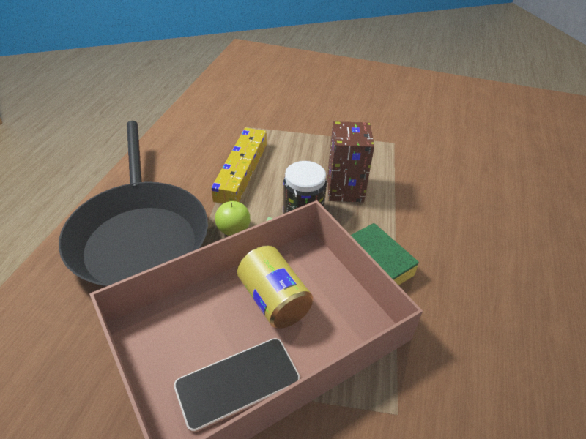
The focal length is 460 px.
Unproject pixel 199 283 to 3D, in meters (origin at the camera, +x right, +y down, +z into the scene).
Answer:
(-0.151, 0.103, 0.746)

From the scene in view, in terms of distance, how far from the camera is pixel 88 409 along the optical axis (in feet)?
1.974

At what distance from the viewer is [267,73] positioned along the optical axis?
1257mm

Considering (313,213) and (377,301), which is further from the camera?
(313,213)

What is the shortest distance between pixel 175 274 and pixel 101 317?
0.418ft

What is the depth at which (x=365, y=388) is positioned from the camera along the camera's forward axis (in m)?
0.632

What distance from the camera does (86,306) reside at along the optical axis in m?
0.713

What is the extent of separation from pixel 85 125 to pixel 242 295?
2.131m

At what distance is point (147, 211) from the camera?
85.9cm

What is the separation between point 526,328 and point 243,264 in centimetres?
44.3

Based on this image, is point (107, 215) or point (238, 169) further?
point (238, 169)

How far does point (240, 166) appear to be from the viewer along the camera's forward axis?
0.907 m

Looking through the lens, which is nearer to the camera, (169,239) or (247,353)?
(247,353)

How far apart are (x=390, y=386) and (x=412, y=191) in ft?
1.387

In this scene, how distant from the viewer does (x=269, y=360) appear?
645mm

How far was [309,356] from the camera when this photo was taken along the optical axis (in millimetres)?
660

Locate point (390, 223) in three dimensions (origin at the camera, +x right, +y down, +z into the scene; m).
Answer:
(0.181, 0.007, 0.860)

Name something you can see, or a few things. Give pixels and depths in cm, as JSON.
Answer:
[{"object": "phone", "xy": [234, 384], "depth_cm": 61.9}, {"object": "box", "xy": [349, 161], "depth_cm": 82.8}, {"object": "can", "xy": [275, 287], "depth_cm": 65.7}]
